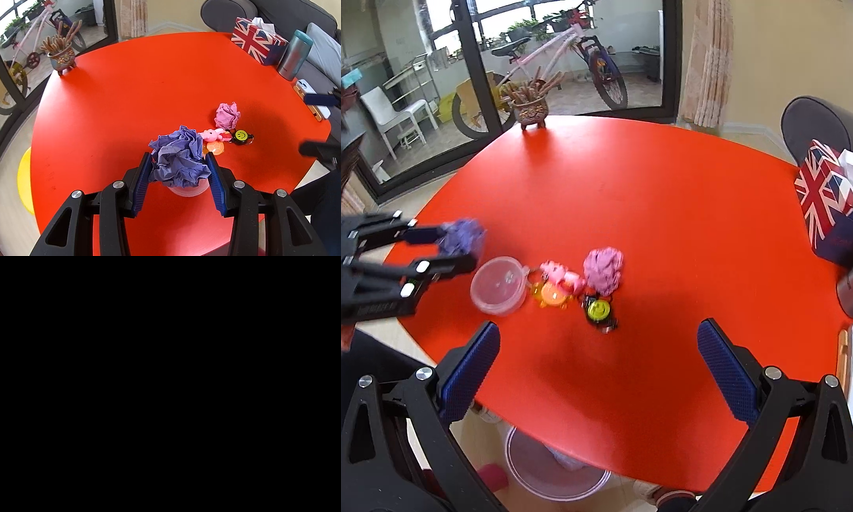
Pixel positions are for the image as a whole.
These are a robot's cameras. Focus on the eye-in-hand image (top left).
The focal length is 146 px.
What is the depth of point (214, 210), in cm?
15.8
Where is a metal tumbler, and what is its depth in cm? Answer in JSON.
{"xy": [294, 56], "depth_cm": 28.5}
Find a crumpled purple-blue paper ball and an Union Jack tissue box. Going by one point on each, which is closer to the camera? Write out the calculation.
Crumpled purple-blue paper ball: pixel (179, 161), depth ≈ 10.1 cm
Union Jack tissue box: pixel (257, 40), depth ≈ 34.1 cm
Comparison: 10.1 < 34.1
Closer: crumpled purple-blue paper ball
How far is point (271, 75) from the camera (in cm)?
34.5
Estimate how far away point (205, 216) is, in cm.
15.3
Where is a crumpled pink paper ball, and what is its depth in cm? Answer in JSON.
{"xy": [227, 115], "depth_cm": 20.5}
